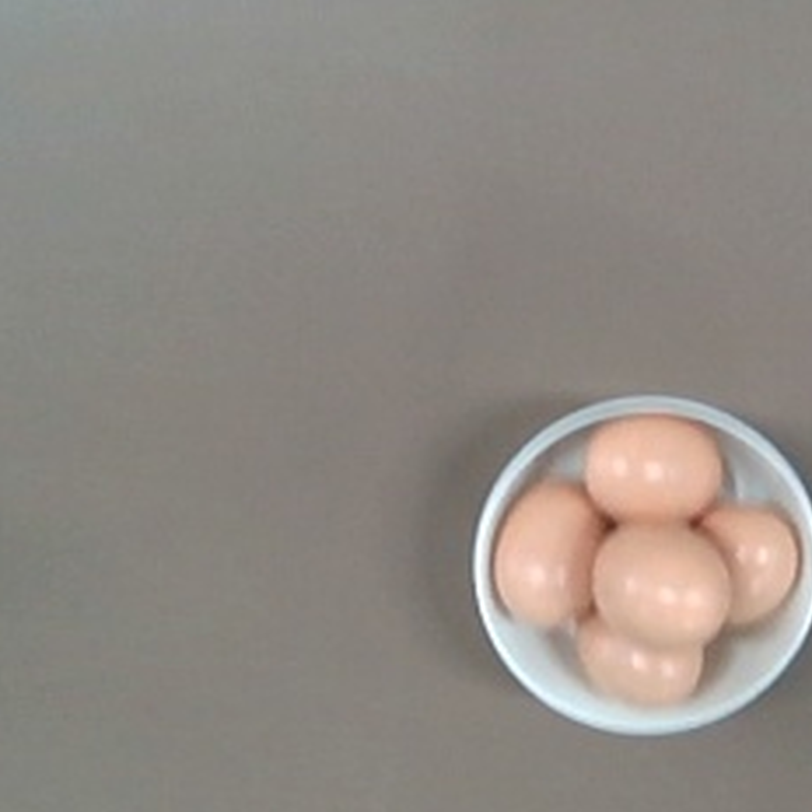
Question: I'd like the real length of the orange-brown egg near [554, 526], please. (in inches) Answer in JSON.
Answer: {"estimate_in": 1.9}

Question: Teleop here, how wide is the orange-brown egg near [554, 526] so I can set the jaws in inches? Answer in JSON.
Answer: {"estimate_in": 1.2}

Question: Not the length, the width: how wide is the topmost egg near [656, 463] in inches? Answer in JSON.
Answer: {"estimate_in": 1.8}

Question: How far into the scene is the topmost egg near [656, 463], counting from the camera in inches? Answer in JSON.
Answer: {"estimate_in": 17.8}

